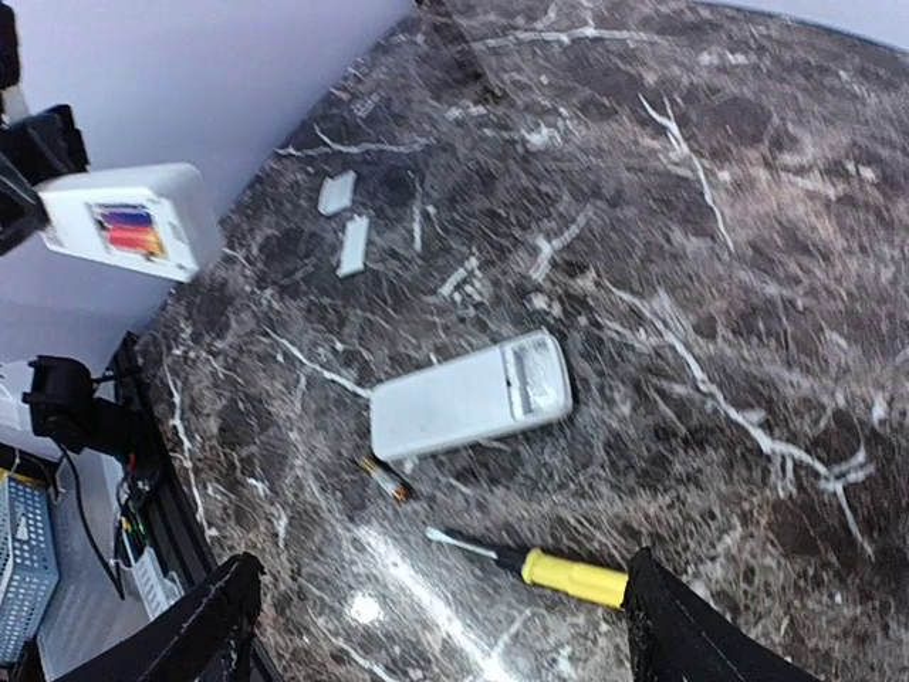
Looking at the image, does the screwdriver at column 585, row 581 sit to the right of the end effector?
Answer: Yes.
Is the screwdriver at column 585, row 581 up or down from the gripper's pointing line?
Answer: down
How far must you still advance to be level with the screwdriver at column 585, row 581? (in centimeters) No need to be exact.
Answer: 8
